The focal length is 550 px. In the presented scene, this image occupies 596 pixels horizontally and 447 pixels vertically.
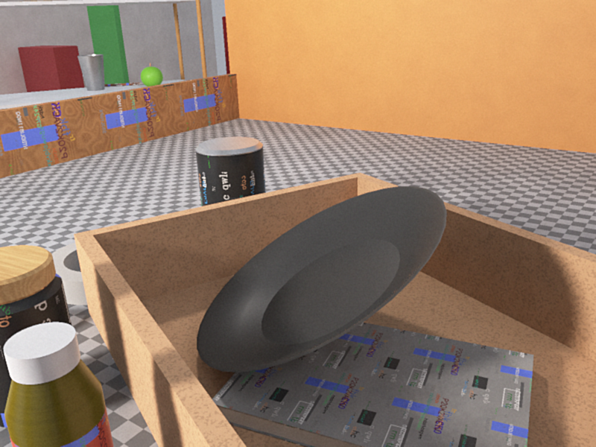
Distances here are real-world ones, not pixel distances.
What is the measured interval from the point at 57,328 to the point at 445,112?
93.9cm

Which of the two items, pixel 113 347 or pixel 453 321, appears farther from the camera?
pixel 453 321

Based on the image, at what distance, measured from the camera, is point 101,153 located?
1.07 m

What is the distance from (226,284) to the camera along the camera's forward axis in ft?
1.56

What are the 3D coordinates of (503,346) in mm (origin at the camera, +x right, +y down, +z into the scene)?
(154, 92, 411)

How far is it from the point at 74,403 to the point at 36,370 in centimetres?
2.4

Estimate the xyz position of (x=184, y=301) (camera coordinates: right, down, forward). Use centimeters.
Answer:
(-10.2, 7.0, 49.4)

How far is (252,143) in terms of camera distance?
23.61 inches

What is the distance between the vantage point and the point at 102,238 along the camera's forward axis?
462 millimetres

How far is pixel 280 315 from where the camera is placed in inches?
16.52

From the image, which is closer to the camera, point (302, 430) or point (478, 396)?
point (302, 430)

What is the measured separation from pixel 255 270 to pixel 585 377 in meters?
0.27

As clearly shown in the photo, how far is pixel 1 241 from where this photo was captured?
65.4cm

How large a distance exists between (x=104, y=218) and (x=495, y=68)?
0.72 m

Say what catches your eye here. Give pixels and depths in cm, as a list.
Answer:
- book (387, 393): 34.5 cm
- bottle (53, 391): 24.3 cm
- plate (321, 279): 43.4 cm

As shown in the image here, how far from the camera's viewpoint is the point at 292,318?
40.5 cm

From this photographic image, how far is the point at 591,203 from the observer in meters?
0.70

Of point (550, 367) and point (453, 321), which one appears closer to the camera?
point (550, 367)
